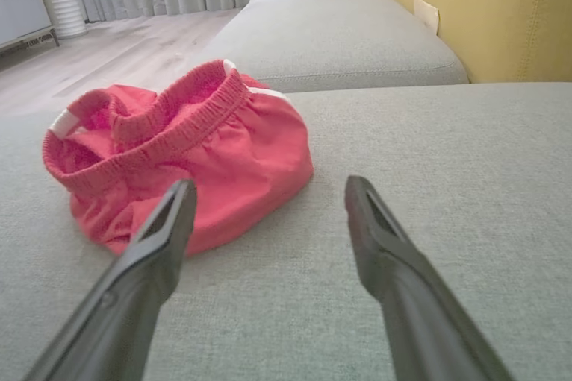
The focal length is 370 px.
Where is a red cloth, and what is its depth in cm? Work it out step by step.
Pixel: (216, 133)
Edge pixels: (68, 190), (306, 132)
Size in the image = √((306 − 68)² + (190 − 132)²) = 245 px
Physical size ≈ 15.8 cm
Distance from the camera = focal length × physical size ÷ size in the image = 370 × 15.8 ÷ 245 = 23.9 cm
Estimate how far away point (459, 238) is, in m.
0.22
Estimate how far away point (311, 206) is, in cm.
25.6
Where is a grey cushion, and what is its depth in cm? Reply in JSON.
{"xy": [558, 185], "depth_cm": 25.3}
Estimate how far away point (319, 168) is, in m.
0.29
